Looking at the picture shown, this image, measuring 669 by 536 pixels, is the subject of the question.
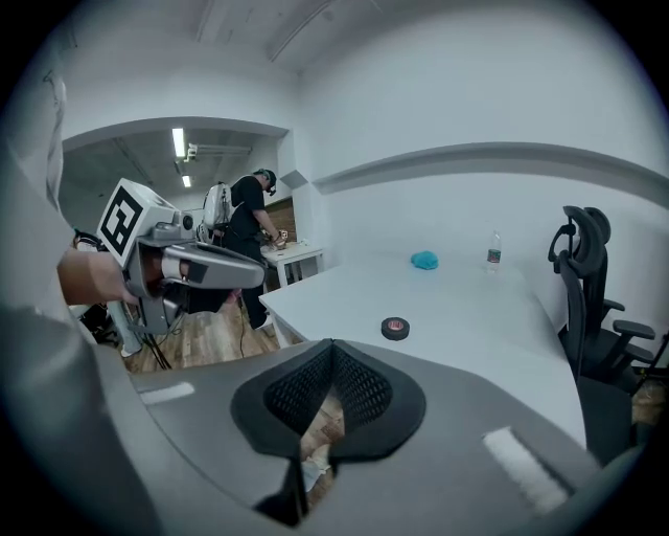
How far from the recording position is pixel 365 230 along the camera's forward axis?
1462mm

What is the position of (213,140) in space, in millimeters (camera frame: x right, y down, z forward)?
(-2603, -2623, 2360)

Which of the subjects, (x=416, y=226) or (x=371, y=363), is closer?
(x=371, y=363)

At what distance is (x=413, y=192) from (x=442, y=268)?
2.126ft

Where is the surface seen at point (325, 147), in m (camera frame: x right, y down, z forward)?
(-0.100, -1.161, 1.370)

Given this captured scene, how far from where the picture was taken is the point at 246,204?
126.8cm

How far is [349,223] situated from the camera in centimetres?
157.7

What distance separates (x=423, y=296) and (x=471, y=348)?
0.265m

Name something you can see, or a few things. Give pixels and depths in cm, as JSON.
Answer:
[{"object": "tape", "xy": [395, 329], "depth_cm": 36.1}]

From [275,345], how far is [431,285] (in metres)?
1.323

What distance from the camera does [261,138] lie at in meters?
2.353

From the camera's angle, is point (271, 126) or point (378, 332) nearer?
point (378, 332)

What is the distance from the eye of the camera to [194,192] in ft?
13.281

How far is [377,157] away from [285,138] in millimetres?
1173

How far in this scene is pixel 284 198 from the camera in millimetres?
2264

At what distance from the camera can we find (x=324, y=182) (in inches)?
65.40

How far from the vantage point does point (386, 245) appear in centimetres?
134.5

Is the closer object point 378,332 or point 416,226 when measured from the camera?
point 378,332
